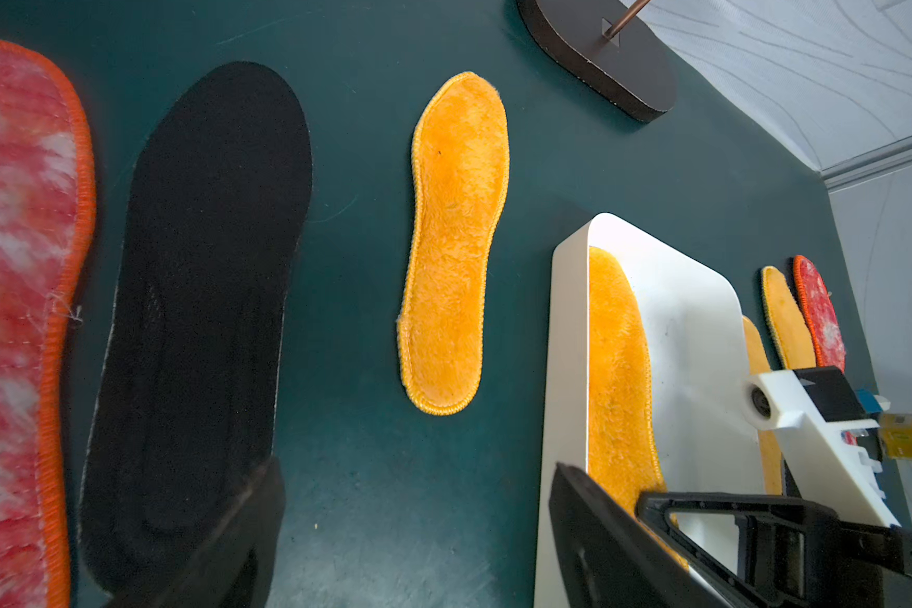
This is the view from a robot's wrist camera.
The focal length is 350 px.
To come at the red speckled insole at column 10, row 184 from its side facing away from the gripper, should you approach it from its left or right, in the camera's view? left
For an observer way out past the orange plush insole at column 461, row 134 and the black insole at column 183, row 424, facing the camera, which would be the foreground object, the orange plush insole at column 461, row 134 or the black insole at column 183, row 424? the orange plush insole
In a re-render with exponential distance fog, which would show stronger contrast, the red speckled insole at column 10, row 184 or the orange plush insole at column 461, row 134? the red speckled insole
A horizontal scan of the image sees the orange plush insole at column 461, row 134 before the red speckled insole at column 10, row 184. At which edge, left or right, does the scan finish? left
When shrinking the frame from the left edge only, which survives the crop longest, the orange plush insole at column 461, row 134 or the black insole at column 183, row 424? the orange plush insole
